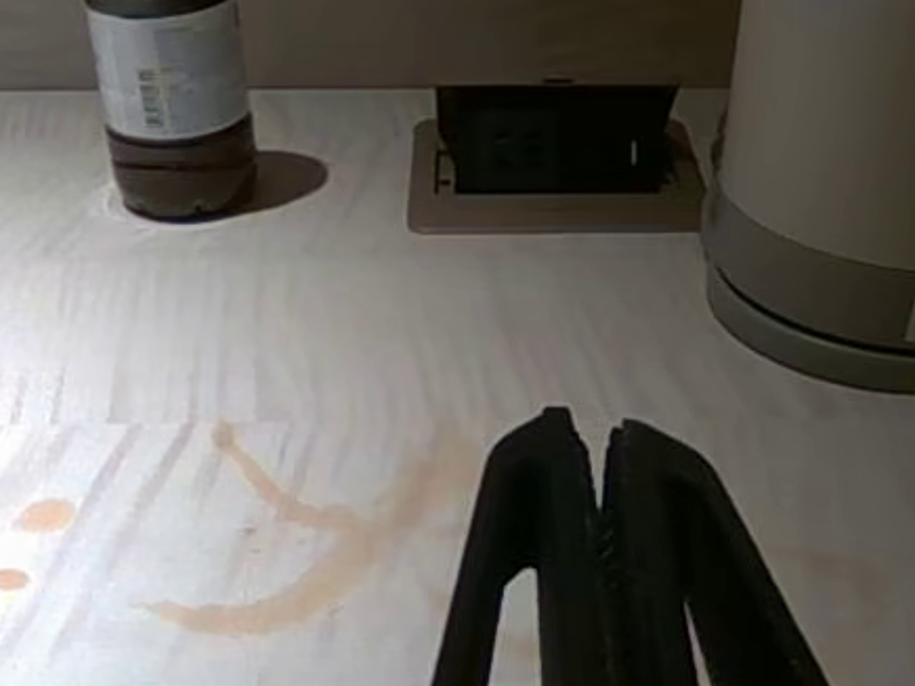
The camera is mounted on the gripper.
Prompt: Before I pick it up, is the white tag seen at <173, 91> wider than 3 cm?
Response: Yes

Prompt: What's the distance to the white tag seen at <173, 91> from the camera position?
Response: Approximately 56.8 cm

